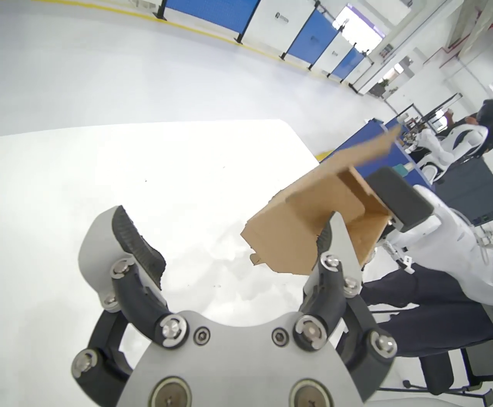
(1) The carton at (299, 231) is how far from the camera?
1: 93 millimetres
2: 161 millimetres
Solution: 2
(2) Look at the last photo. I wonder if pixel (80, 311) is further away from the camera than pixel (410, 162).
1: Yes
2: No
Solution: 2
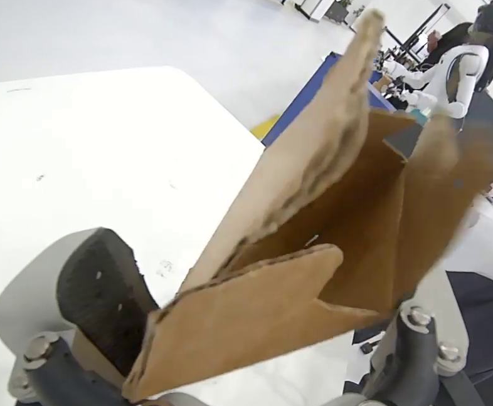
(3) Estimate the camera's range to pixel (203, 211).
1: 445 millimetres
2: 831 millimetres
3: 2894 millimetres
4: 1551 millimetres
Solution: 1
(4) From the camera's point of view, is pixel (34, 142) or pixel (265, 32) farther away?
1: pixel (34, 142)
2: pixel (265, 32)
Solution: 2
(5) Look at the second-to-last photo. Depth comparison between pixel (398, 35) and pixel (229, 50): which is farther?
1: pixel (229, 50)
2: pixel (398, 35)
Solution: 2
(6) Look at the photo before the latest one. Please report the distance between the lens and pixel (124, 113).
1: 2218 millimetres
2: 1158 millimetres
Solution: 2
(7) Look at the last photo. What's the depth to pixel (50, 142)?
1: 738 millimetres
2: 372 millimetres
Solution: 2
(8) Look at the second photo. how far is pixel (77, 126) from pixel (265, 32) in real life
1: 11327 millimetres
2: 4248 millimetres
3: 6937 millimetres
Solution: 2
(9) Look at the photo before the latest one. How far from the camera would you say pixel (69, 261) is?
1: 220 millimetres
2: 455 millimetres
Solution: 1
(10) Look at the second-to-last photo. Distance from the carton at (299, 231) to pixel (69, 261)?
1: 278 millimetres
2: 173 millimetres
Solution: 1
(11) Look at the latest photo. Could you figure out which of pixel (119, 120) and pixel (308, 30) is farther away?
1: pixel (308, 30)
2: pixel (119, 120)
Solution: 1
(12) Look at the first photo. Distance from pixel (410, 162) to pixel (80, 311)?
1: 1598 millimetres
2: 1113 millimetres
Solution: 1
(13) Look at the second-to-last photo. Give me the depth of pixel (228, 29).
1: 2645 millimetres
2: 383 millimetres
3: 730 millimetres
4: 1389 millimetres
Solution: 1
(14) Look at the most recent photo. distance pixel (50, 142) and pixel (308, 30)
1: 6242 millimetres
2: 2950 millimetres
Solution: 1
